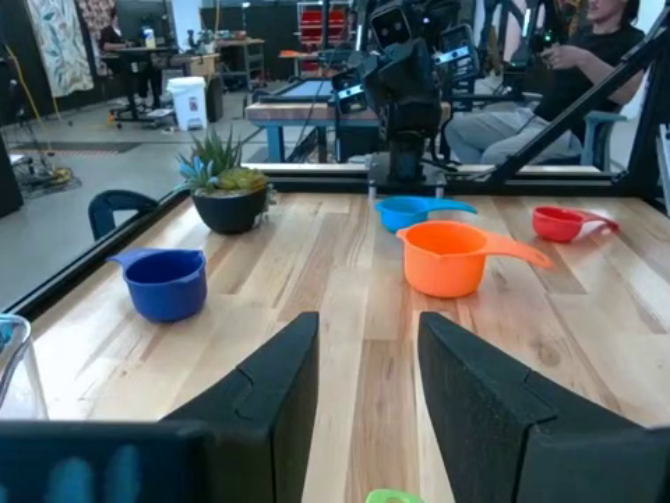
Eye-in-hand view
- The blue cup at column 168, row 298 stays put; if you carried the handle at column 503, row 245 there, would you move it right or left across the image?
- left
- Will the fingertips go beyond the blue cup if the gripper is pushed forward 490 mm?
- yes
